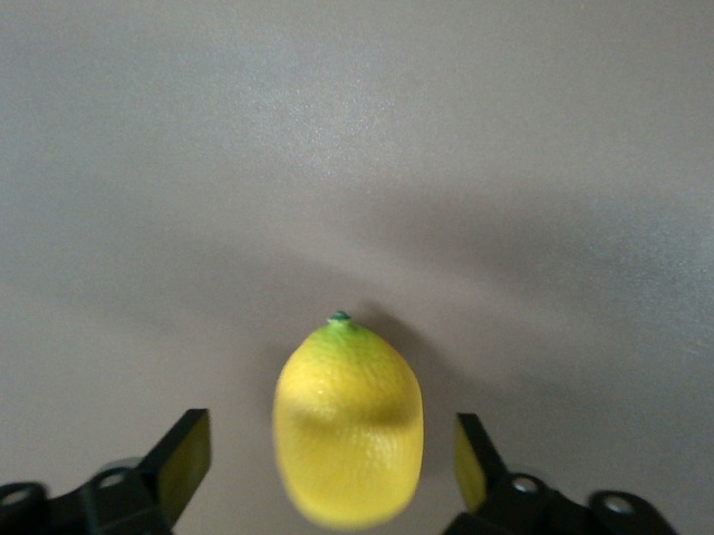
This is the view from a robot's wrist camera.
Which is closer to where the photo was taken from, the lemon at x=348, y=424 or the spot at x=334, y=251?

The lemon at x=348, y=424.

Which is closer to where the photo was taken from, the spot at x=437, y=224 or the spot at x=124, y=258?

The spot at x=437, y=224.

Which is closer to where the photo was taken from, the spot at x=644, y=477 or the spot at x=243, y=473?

The spot at x=644, y=477.

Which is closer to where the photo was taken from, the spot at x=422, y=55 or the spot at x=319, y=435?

The spot at x=319, y=435.

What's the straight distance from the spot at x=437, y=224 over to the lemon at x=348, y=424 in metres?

0.094 meters.

